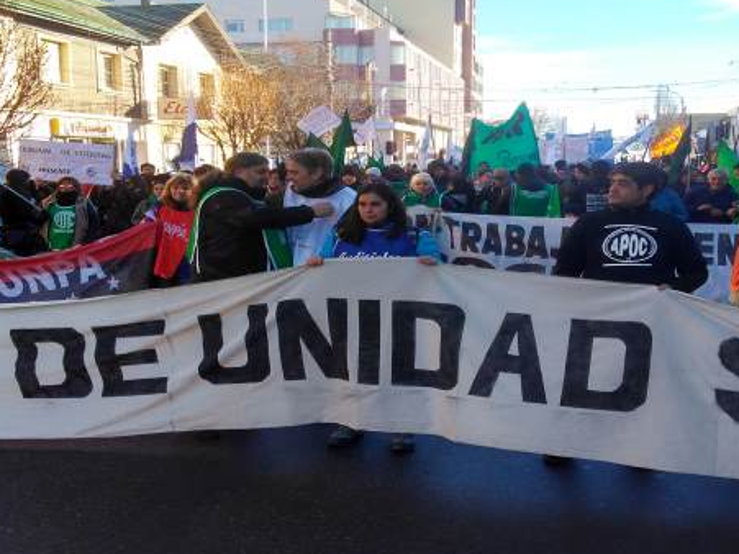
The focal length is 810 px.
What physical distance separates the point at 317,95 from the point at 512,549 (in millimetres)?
41938

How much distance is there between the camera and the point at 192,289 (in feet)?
14.6

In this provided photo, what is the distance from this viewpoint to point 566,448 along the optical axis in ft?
13.4

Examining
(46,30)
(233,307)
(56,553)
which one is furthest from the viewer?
(46,30)

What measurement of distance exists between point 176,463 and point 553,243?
553 centimetres

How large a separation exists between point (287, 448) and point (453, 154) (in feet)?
98.8

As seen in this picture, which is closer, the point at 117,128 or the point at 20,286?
the point at 20,286

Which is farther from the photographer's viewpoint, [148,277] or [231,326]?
[148,277]

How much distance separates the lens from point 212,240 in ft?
17.2

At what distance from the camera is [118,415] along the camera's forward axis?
4.53 metres

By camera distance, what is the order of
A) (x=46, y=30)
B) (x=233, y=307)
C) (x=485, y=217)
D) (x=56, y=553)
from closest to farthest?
(x=56, y=553) < (x=233, y=307) < (x=485, y=217) < (x=46, y=30)

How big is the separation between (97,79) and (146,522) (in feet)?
105

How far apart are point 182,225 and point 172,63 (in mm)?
33842

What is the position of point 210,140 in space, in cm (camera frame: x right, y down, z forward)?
(-751, -650, 3873)

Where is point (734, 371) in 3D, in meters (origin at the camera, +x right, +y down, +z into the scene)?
(1.72, 0.44, 3.75)

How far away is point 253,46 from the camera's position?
2491 inches

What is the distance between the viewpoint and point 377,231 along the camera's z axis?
4870 mm

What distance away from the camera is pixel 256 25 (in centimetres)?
6935

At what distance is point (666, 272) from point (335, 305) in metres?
1.80

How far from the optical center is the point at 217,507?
4.20m

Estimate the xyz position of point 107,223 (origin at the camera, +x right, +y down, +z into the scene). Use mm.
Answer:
(-3301, -675, 10373)

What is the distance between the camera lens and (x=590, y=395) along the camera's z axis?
4013mm

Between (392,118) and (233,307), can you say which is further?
(392,118)
